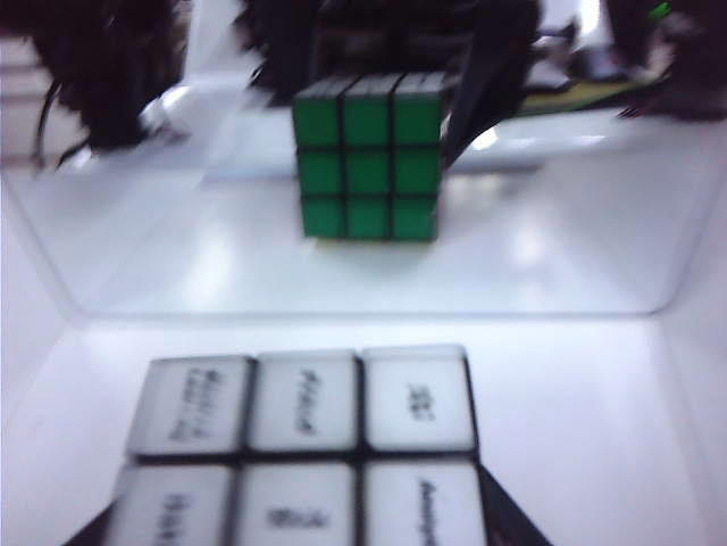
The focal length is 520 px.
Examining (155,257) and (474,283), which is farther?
(155,257)

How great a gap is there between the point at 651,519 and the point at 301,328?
113 millimetres

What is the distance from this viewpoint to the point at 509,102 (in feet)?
0.700

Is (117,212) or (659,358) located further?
(117,212)

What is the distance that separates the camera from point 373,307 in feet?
0.588

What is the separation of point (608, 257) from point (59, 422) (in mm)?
190

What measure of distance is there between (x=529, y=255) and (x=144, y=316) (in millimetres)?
141

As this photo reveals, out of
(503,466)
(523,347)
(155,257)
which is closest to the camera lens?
(503,466)

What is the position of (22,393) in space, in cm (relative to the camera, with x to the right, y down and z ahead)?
(-11.5, 4.0, 17.1)

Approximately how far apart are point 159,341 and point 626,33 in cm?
29.0

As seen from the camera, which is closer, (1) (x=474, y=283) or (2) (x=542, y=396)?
(2) (x=542, y=396)

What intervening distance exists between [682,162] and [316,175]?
0.151 metres

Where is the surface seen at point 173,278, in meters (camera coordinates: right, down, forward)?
(-0.076, 0.003, 0.199)

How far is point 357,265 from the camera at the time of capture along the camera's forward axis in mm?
194

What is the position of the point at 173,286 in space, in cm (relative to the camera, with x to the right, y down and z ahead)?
(-7.5, 0.6, 19.6)

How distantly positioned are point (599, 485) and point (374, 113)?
0.135 m

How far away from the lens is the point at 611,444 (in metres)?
0.140

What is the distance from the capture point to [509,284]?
0.588 ft

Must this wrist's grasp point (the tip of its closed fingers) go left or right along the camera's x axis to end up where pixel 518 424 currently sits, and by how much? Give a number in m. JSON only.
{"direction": "right", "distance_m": 0.051}

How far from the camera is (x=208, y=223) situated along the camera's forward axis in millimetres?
220

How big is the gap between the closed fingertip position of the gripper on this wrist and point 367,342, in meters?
0.076

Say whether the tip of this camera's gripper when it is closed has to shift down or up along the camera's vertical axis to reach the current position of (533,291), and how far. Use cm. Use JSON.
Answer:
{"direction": "up", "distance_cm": 3.0}

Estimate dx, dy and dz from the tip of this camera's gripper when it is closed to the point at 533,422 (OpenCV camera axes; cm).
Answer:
(5.5, 0.5, 5.0)

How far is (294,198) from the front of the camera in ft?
0.740

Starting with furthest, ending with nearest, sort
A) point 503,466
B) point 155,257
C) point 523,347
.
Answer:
point 155,257, point 523,347, point 503,466

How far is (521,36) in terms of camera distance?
0.186 m

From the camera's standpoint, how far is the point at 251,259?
0.662ft
